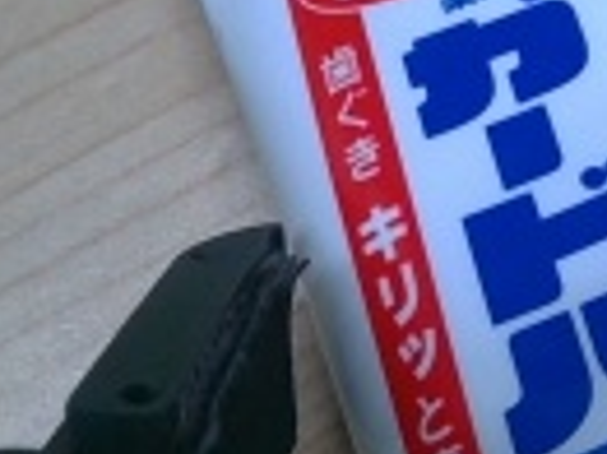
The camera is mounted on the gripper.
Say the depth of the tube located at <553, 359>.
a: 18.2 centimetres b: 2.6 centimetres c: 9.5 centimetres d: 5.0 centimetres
c: 9.5 centimetres
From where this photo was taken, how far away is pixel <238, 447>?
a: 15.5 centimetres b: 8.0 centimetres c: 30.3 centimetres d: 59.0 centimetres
b: 8.0 centimetres
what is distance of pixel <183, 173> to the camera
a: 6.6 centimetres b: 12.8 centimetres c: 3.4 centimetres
b: 12.8 centimetres
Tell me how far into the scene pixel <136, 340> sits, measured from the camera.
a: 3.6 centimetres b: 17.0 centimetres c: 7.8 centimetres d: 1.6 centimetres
c: 7.8 centimetres
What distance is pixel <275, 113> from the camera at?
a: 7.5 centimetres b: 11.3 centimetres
b: 11.3 centimetres
